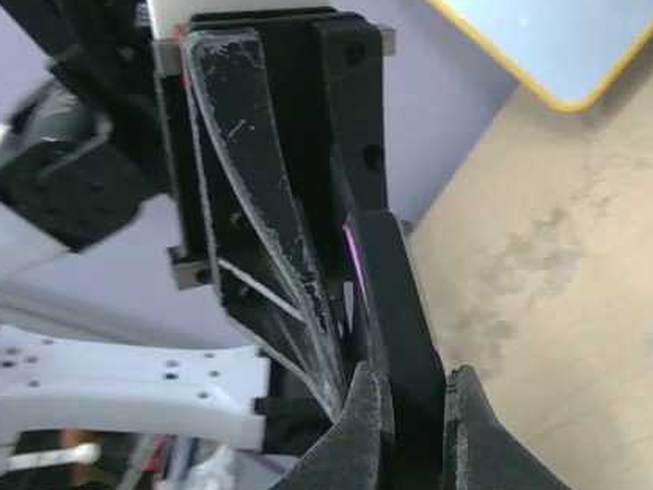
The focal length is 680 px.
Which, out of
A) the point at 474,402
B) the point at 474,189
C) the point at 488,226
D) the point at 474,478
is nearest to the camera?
the point at 474,478

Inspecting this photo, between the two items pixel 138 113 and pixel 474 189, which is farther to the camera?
pixel 474 189

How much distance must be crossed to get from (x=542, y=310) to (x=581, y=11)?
0.217 meters

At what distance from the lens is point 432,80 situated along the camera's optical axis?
27.22 inches

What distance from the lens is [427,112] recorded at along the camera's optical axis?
712mm

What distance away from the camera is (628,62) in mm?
504

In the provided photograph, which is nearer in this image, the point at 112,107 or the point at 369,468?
the point at 369,468

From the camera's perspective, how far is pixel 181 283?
25.9cm

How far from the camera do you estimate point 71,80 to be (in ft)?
0.981

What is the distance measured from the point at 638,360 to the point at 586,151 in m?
0.189

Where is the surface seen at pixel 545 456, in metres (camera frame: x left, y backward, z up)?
(-0.146, -0.431, -0.141)

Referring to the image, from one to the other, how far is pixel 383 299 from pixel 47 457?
1.760 m

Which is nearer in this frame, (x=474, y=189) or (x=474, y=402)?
(x=474, y=402)

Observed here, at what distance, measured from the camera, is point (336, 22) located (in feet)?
0.739

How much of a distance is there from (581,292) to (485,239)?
5.95 inches

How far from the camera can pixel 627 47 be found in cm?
47.3

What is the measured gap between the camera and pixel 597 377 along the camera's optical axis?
414 mm

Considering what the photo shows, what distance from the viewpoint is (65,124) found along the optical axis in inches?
12.56

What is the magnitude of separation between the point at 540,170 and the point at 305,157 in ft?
1.233

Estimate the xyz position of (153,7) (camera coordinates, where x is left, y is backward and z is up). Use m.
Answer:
(0.052, -0.227, 0.073)

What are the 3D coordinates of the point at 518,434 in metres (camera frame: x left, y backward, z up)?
(-0.136, -0.462, -0.134)

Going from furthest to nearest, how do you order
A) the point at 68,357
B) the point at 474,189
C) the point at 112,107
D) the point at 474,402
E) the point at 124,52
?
the point at 474,189
the point at 68,357
the point at 112,107
the point at 124,52
the point at 474,402

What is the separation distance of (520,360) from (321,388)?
0.318 metres
